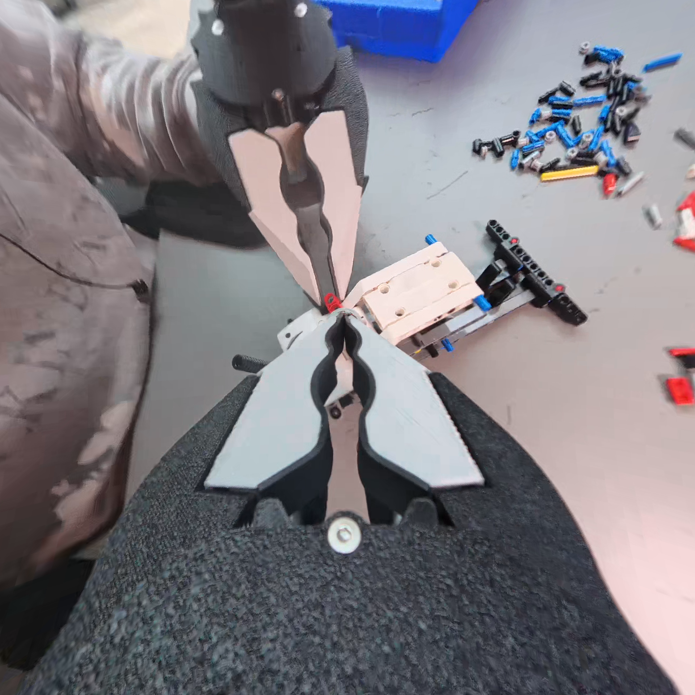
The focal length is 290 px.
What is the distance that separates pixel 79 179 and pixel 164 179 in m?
0.076

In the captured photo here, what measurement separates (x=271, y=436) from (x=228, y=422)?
13 mm

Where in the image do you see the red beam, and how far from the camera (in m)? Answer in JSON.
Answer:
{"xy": [331, 299], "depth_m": 0.171}

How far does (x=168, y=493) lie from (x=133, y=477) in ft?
0.862

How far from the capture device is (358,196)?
163 mm

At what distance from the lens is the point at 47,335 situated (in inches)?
8.76

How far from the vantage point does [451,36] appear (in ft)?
0.963

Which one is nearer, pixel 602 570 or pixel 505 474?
pixel 505 474

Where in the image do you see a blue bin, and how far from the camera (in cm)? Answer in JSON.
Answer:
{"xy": [395, 26], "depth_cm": 28.4}

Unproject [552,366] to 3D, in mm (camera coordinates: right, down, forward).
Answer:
(144, 14, 205)

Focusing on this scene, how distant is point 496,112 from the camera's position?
27.3cm

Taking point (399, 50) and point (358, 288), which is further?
point (399, 50)

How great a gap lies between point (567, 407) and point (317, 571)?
0.698ft

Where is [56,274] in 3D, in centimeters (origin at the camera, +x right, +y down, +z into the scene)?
(-23.5, -5.9, 23.5)

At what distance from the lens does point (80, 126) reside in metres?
0.292

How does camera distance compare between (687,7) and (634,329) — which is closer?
(634,329)

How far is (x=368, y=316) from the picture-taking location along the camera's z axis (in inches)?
6.50

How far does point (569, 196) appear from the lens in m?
0.236

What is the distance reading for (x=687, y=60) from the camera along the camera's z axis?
0.798 ft
